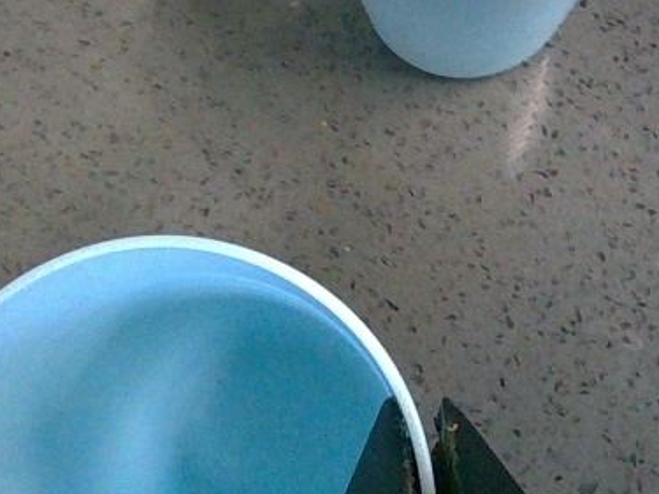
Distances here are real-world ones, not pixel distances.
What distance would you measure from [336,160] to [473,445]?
123 mm

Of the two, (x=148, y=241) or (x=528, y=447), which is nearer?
(x=148, y=241)

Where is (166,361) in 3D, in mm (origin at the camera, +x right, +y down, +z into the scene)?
(-36, 25, 153)

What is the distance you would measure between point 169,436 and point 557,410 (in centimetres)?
9.7

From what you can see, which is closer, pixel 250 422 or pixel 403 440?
pixel 403 440

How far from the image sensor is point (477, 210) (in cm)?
19.0

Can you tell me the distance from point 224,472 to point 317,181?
3.21 inches

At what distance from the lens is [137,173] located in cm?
20.5

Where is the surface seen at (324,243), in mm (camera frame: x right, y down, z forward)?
(-1, -1, 194)

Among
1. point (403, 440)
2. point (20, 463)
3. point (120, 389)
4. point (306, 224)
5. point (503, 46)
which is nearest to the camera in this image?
point (403, 440)

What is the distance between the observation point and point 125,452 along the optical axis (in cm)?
14.9

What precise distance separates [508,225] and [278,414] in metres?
0.079

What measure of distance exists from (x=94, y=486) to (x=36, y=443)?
1.9 cm

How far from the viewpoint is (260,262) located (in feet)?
0.311

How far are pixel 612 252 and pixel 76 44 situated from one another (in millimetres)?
168

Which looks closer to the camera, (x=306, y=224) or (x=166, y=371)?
(x=166, y=371)

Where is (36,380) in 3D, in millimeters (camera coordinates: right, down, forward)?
(-51, 23, 121)

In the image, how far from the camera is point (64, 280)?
0.104 metres

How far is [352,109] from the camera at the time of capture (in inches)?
7.89

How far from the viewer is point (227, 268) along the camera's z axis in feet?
0.349

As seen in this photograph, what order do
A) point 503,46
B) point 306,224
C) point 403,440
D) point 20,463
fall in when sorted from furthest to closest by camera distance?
point 306,224 → point 503,46 → point 20,463 → point 403,440

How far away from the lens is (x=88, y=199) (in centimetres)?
20.6

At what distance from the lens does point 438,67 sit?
7.50 inches
